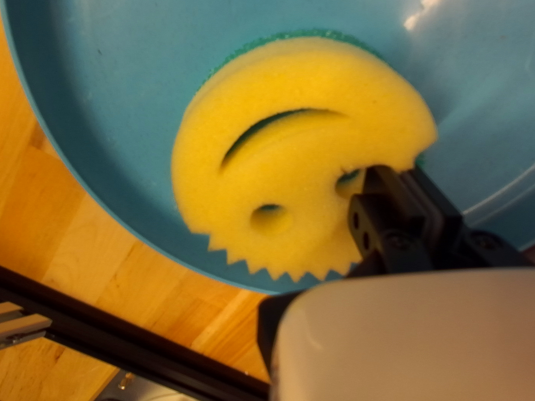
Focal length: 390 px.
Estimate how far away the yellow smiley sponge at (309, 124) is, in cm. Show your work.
Real size ≈ 9.2 cm
Opposite edges: (225, 250), (360, 50)
Apparent size = √((360 − 225)² + (250 − 50)²) = 241 px
Distance from the camera = focal length × real size / apparent size = 390 × 9.2 / 241 = 14.9 cm
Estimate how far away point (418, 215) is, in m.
0.117
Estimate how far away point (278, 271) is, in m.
0.176
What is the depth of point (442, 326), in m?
0.068
